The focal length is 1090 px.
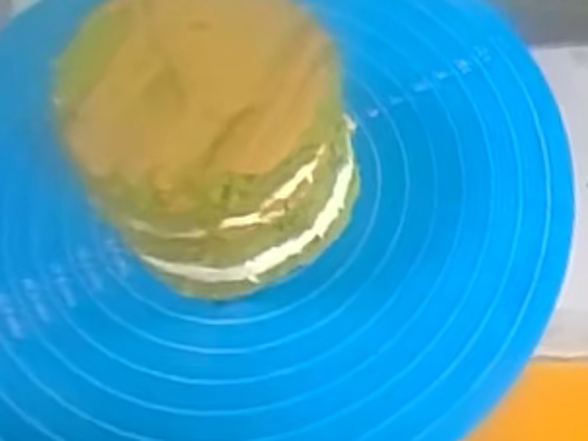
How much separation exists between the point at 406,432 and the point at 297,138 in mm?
127

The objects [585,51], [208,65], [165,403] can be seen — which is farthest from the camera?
[585,51]

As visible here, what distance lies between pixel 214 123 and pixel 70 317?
0.12m

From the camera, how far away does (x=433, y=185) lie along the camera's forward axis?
486 millimetres

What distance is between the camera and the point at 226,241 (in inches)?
16.89

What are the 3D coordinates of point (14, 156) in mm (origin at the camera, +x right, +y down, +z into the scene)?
(-119, -29, 502)

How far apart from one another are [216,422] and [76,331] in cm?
7.2

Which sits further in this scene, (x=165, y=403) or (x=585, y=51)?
(x=585, y=51)

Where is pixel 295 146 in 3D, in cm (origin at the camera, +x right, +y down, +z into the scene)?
(0.1, -2.7, 40.0)

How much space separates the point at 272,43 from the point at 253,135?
0.124 ft

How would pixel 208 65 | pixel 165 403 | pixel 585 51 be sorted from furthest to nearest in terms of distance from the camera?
pixel 585 51
pixel 165 403
pixel 208 65

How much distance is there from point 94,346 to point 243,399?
67 millimetres

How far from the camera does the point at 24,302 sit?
0.49 m

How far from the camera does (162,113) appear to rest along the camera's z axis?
411 millimetres

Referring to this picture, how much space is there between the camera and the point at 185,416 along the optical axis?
1.499 ft

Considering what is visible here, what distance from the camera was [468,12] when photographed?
51.5cm

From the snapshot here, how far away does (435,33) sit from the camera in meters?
0.52

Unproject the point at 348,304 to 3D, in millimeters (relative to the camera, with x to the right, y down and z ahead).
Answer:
(23, 35, 467)

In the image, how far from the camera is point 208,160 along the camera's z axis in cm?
39.9

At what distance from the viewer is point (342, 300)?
0.47 meters

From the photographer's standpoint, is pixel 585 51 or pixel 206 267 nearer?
pixel 206 267

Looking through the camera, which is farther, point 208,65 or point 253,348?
point 253,348

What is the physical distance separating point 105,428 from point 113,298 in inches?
2.12
